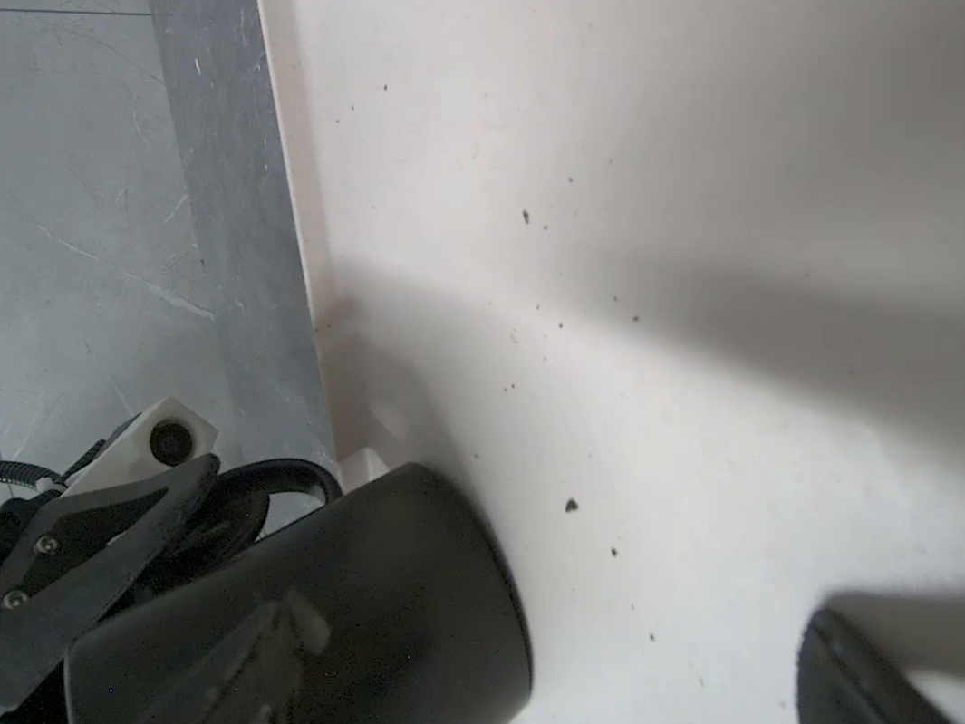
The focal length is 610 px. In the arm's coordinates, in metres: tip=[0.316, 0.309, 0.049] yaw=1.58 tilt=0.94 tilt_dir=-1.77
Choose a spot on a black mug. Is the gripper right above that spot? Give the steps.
Black mug: at (376, 592)
Where the gripper would land: (684, 541)
Gap right in the image ≈ -0.076 m
Gap up in the image ≈ -0.046 m
Image right, in the arm's axes = (cos(yaw), sin(yaw)) = (cos(1.58), sin(1.58)) = (-0.009, 1.000)
Image up, in the arm's axes = (-sin(yaw), cos(yaw)) = (-1.000, -0.009)
Move = gap right · image right + gap up · image up = -0.076 · (-0.009, 1.000) + (-0.046) · (-1.000, -0.009) = (0.047, -0.076) m
New position = tip + move = (0.316, 0.309) + (0.047, -0.076) = (0.363, 0.233) m
Distance to move = √(0.047² + (-0.076)²) = 0.089 m
Lined up (within 0.02 m)? 0.089 ≥ 0.02, so no
